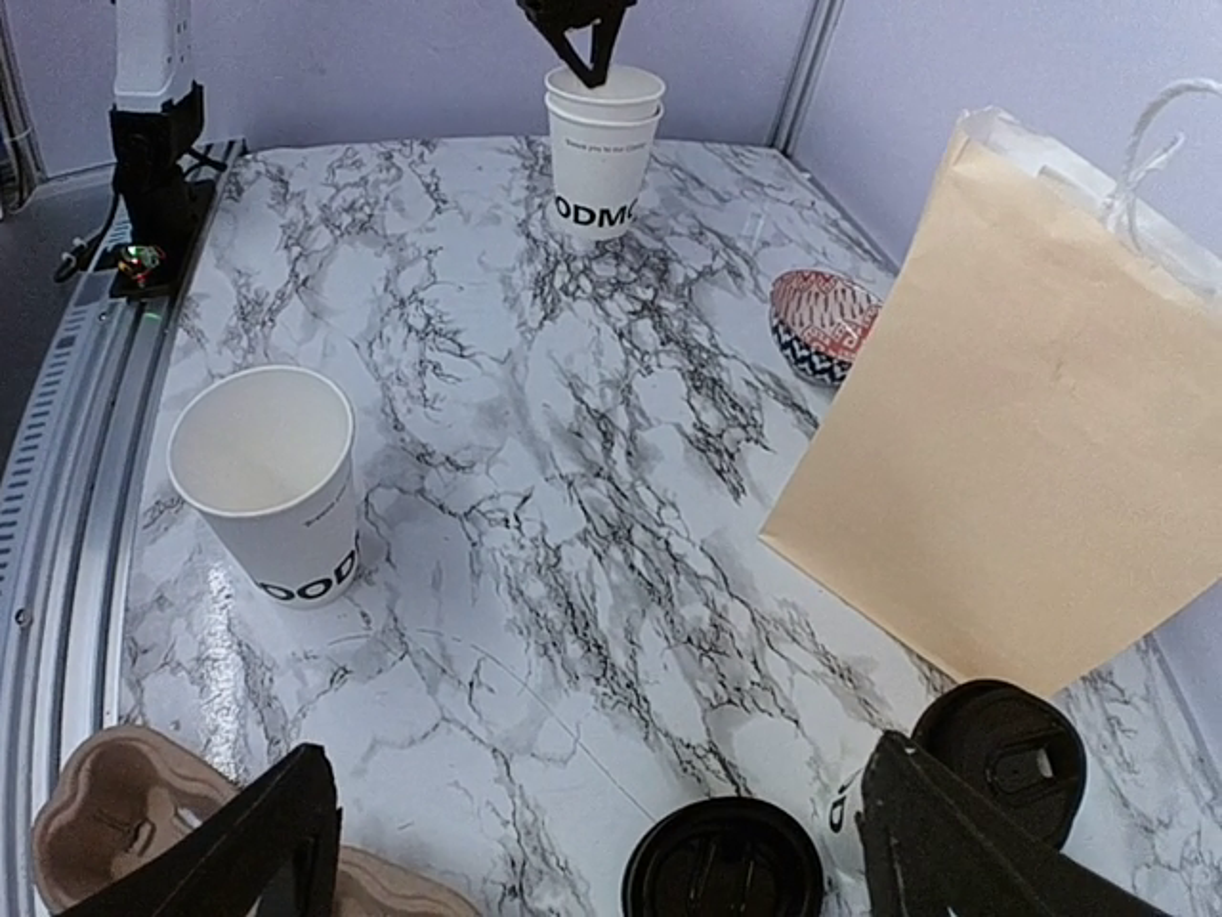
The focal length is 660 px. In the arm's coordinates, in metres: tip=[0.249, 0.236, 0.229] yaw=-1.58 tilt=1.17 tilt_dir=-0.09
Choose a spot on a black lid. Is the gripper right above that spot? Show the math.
Black lid: pixel (728, 858)
Spot straight below the gripper: (515, 877)
Error right in the image ≈ 0.097 m
Error up in the image ≈ 0.007 m
Image right, in the arm's axes = (cos(yaw), sin(yaw)) = (cos(-1.58), sin(-1.58)) = (-0.009, -1.000)
Image up, in the arm's axes = (-sin(yaw), cos(yaw)) = (1.000, -0.009)
Move = error right · image right + error up · image up = 0.097 · (-0.009, -1.000) + 0.007 · (1.000, -0.009) = (0.006, -0.097) m
Goal = tip + move = (0.249, 0.236) + (0.006, -0.097) = (0.255, 0.139) m
Distance to move = √(0.006² + (-0.097)²) = 0.097 m
Lined up (within 0.02 m)? 0.097 ≥ 0.02, so no
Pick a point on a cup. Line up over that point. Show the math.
Cup: pixel (260, 444)
Spot straight below the gripper: (515, 877)
Error right in the image ≈ -0.142 m
Error up in the image ≈ 0.178 m
Image right, in the arm's axes = (cos(yaw), sin(yaw)) = (cos(-1.58), sin(-1.58)) = (-0.009, -1.000)
Image up, in the arm's axes = (-sin(yaw), cos(yaw)) = (1.000, -0.009)
Move = error right · image right + error up · image up = -0.142 · (-0.009, -1.000) + 0.178 · (1.000, -0.009) = (0.179, 0.140) m
Goal = tip + move = (0.249, 0.236) + (0.179, 0.140) = (0.428, 0.376) m
Distance to move = √(0.179² + 0.140²) = 0.227 m
Lined up before the move (within 0.02 m)? 0.227 ≥ 0.02, so no
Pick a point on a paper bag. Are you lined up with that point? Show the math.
Paper bag: pixel (1003, 491)
Spot straight below the gripper: (515, 877)
Error right in the image ≈ 0.206 m
Error up in the image ≈ 0.136 m
Image right, in the arm's axes = (cos(yaw), sin(yaw)) = (cos(-1.58), sin(-1.58)) = (-0.009, -1.000)
Image up, in the arm's axes = (-sin(yaw), cos(yaw)) = (1.000, -0.009)
Move = error right · image right + error up · image up = 0.206 · (-0.009, -1.000) + 0.136 · (1.000, -0.009) = (0.134, -0.207) m
Goal = tip + move = (0.249, 0.236) + (0.134, -0.207) = (0.383, 0.029) m
Distance to move = √(0.134² + (-0.207)²) = 0.247 m
Lined up (within 0.02 m)? 0.247 ≥ 0.02, so no
